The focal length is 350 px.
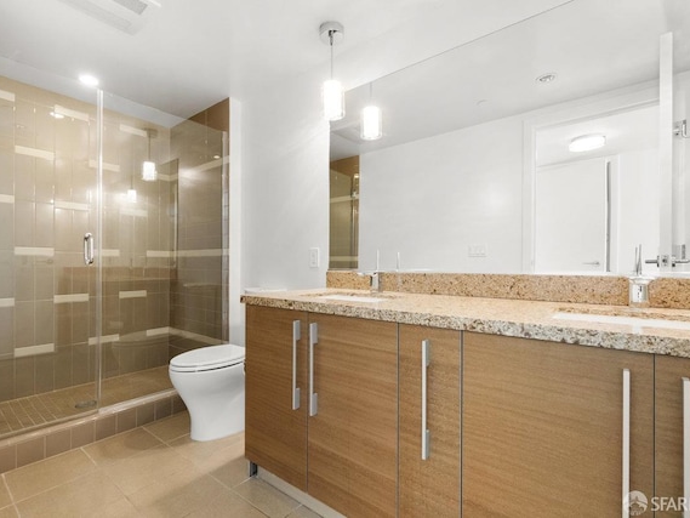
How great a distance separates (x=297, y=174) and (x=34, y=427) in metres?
2.04

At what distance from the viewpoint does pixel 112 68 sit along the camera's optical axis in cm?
225

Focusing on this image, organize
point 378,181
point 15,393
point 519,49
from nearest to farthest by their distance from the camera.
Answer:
point 519,49 < point 378,181 < point 15,393

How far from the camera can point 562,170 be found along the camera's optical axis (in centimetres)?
140

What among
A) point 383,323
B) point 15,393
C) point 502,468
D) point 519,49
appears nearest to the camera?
point 502,468

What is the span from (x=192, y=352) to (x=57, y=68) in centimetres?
205

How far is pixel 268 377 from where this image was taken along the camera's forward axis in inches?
58.7

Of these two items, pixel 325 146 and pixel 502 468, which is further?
pixel 325 146

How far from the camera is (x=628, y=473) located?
76cm

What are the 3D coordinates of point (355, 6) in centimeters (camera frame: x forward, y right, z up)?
(171, 5, 123)

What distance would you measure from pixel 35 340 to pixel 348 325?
244 centimetres

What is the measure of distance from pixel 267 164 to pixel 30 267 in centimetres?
176

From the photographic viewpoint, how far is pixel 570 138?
1.38 metres

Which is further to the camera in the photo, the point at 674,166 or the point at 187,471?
the point at 187,471

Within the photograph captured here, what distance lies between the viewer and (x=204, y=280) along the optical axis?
2827 millimetres

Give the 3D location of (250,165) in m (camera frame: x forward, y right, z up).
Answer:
(2.64, -0.72, 0.71)

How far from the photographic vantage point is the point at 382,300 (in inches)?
61.7

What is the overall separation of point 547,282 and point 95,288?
2829mm

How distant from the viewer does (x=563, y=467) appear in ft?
2.75

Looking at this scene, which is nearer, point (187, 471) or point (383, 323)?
point (383, 323)

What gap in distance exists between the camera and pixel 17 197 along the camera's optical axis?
2.31 metres

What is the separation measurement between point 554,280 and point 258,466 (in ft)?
5.00

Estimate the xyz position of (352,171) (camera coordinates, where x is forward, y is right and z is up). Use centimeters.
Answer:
(201, 4, 50)
